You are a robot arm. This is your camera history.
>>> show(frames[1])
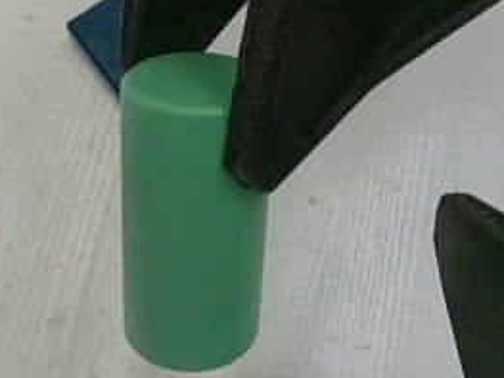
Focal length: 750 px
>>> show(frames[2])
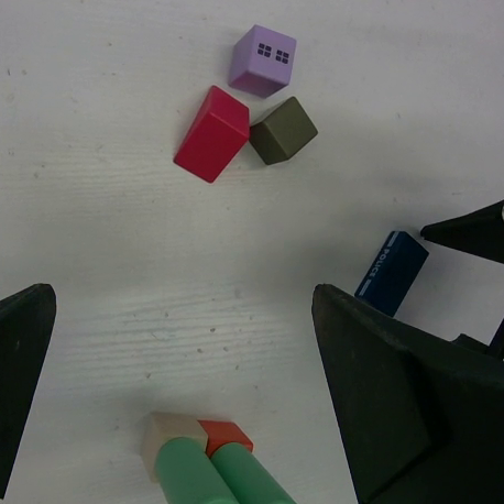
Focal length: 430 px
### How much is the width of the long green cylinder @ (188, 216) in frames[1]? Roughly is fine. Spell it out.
One inch.

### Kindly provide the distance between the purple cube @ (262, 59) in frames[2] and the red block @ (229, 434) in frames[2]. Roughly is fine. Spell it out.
Nine inches.

